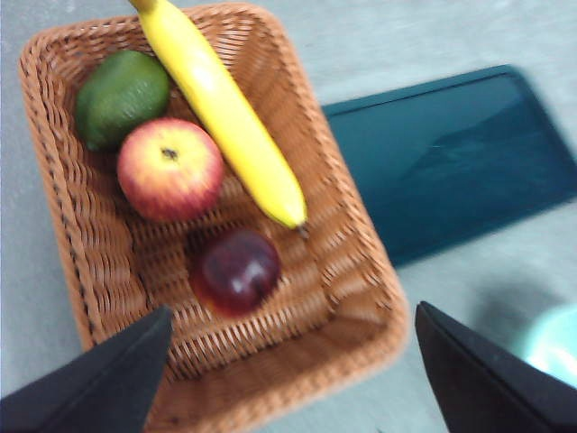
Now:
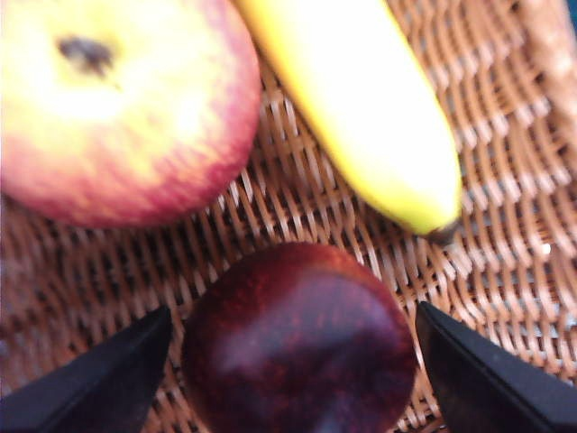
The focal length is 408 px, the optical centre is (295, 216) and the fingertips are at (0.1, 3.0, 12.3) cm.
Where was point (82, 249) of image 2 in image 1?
[144, 243]
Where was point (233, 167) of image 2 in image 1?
[212, 193]
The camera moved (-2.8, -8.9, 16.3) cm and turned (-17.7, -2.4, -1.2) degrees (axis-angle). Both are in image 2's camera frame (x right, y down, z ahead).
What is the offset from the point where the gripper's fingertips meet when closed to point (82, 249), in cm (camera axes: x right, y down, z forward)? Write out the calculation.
Match in image 1: (144, 243)
Lens distortion: small
With the camera's turn undone = (144, 243) rotated by (17.7, 2.4, 1.2) degrees = (160, 112)
Disparity in y = 112 - 249 = -137 px
Pixels from centre = 112 - 216 = -104 px
Depth = (focal length · move down - pixels from centre · move ahead) / disparity = (408 · (-8.9) - (-104) · 16.3) / (-137) = (-3631.2 - (-1695.2)) / (-137) = -1936 / (-137) = 14.1 cm
Right of the camera = (x - centre x) · depth / focal length = (82 - 295) · 14.1 / 408 = -7.4 cm
Down from the camera = (y - centre y) · depth / focal length = (249 - 216) · 14.1 / 408 = 1.1 cm
Offset = (right, down, depth) - fingertips = (-7.4, 1.1, 14.1) - (0.1, 3.0, 12.3) = (-7.5, -1.9, 1.8) cm
Between the fingers? no
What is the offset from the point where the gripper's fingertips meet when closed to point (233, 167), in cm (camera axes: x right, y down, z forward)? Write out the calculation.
Match in image 1: (212, 193)
Lens distortion: small
With the camera's turn undone = (212, 193) rotated by (17.7, 2.4, 1.2) degrees = (227, 59)
Disparity in y = 59 - 167 = -108 px
Pixels from centre = 59 - 216 = -157 px
Depth = (focal length · move down - pixels from centre · move ahead) / disparity = (408 · (-8.9) - (-157) · 16.3) / (-108) = (-3631.2 - (-2559.1)) / (-108) = -1072.1 / (-108) = 9.9 cm
Right of the camera = (x - centre x) · depth / focal length = (233 - 295) · 9.9 / 408 = -1.5 cm
Down from the camera = (y - centre y) · depth / focal length = (167 - 216) · 9.9 / 408 = -1.2 cm
Offset = (right, down, depth) - fingertips = (-1.5, -1.2, 9.9) - (0.1, 3.0, 12.3) = (-1.6, -4.2, -2.4) cm
Between the fingers? no
